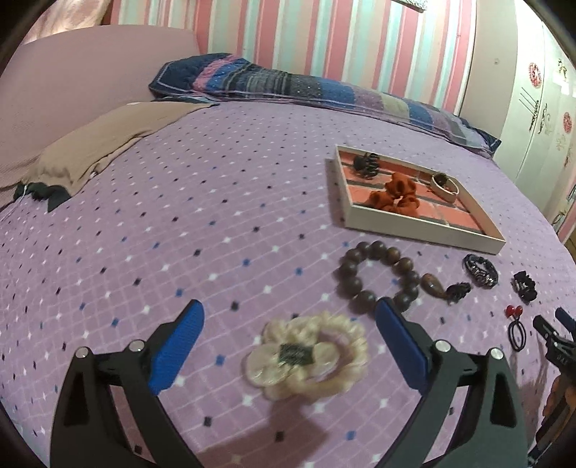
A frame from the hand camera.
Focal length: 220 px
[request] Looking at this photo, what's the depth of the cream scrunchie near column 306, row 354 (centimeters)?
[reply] Approx. 14.4 centimeters.
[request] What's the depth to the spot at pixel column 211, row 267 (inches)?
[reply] Approx. 8.3 inches.
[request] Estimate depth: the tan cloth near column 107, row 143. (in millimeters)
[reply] Approx. 399 millimeters.
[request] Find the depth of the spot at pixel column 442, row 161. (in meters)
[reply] Approx. 0.623 meters.
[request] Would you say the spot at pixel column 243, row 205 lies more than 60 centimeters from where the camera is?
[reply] No.
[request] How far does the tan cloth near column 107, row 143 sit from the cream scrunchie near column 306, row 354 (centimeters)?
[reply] Approx. 64.0 centimeters.
